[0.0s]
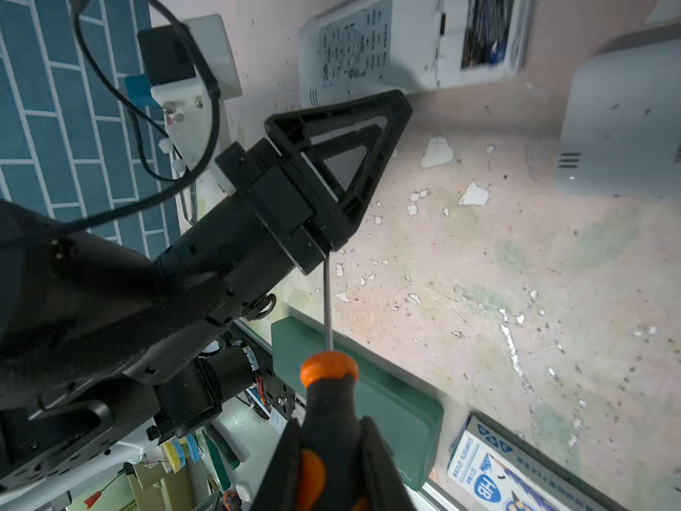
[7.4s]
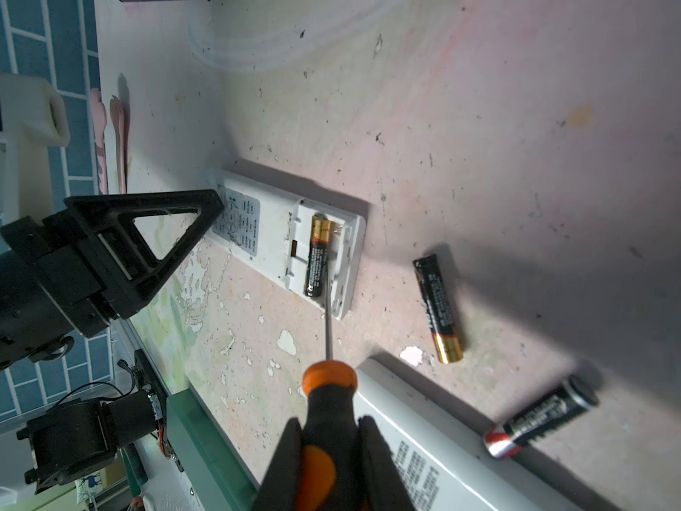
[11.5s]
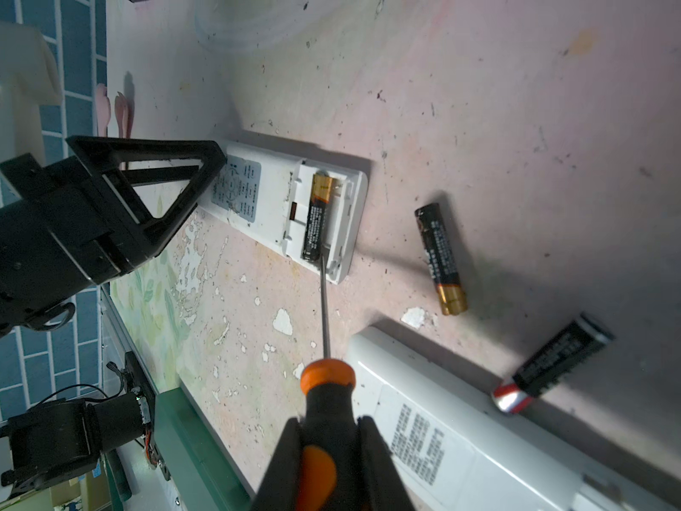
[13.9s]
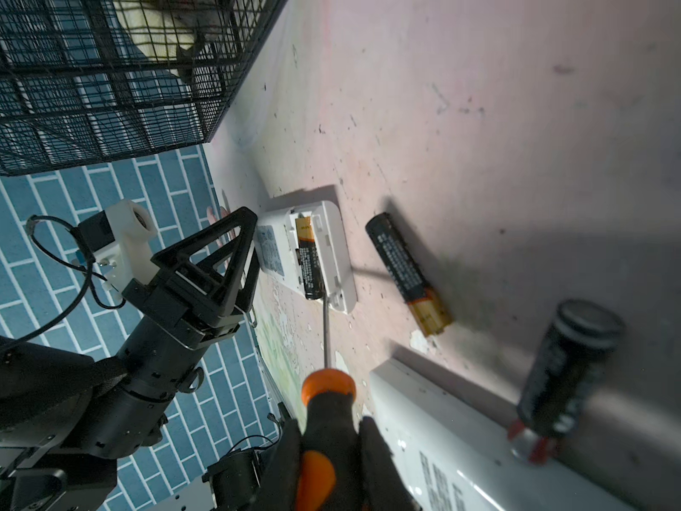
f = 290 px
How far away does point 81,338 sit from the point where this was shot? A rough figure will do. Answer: 22 in.
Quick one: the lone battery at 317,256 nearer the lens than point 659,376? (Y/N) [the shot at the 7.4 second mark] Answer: N.
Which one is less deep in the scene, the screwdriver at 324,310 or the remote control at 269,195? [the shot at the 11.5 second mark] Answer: The screwdriver.
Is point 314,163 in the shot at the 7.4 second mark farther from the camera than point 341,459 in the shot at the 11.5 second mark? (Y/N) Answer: Y.
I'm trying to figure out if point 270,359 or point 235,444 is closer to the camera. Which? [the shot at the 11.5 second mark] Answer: Point 270,359.
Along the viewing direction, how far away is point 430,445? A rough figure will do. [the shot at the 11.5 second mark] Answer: 5 in.
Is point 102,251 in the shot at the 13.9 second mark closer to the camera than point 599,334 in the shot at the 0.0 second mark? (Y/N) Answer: N.
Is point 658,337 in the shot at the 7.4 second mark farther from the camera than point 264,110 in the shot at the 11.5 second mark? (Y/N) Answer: N.
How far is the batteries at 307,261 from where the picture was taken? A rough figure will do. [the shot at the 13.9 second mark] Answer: 6 in.
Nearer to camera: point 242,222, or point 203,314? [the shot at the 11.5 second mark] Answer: Point 242,222.
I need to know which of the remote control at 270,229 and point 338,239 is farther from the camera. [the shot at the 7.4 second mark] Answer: The remote control at 270,229.
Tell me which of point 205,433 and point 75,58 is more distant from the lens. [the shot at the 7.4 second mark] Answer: Point 75,58.
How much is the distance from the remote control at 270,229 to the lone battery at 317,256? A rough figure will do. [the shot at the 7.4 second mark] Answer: 2 in.
